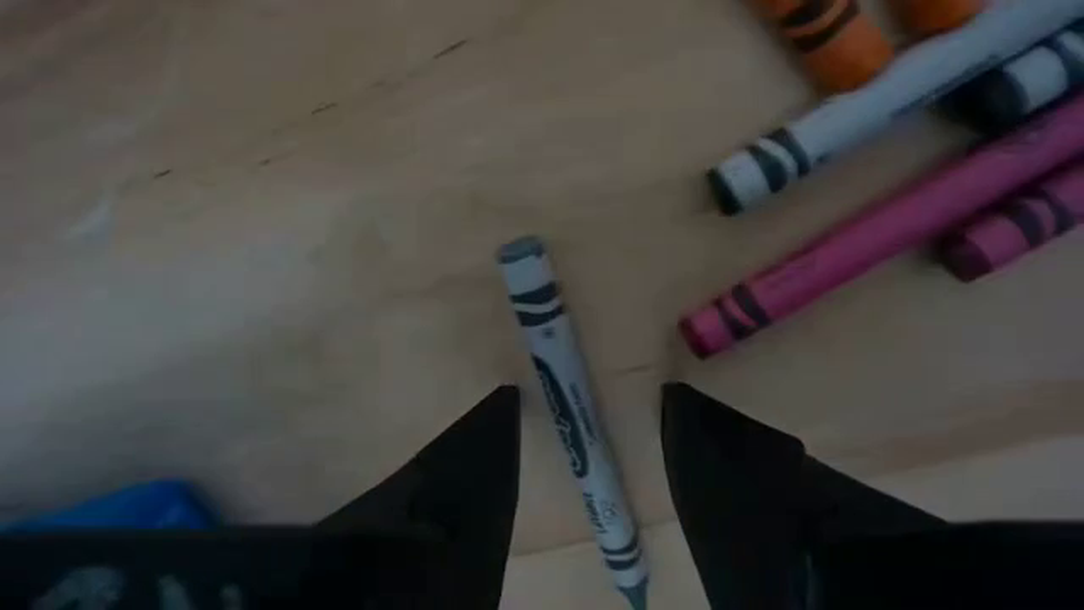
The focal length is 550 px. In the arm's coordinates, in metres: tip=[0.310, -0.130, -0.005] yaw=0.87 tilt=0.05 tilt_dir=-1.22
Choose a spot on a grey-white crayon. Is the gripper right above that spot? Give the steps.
Grey-white crayon: at (525, 261)
Spot straight below the gripper: (596, 405)
Offset right in the picture ~ -0.014 m
Offset up in the picture ~ 0.030 m
Picture right, in the arm's axes = (cos(yaw), sin(yaw)) = (cos(0.87), sin(0.87)) = (0.645, 0.764)
Picture up, in the arm's axes = (-sin(yaw), cos(yaw)) = (-0.764, 0.645)
Move = offset right * picture right + offset up * picture up = -0.014 * (0.645, 0.764) + 0.030 * (-0.764, 0.645) = (-0.032, 0.009) m
New position = tip + move = (0.310, -0.130) + (-0.032, 0.009) = (0.278, -0.121) m
Distance to move = sqrt((-0.032)**2 + 0.009**2) = 0.033 m
Lined up (within 0.02 m)? 0.033 >= 0.02, so no
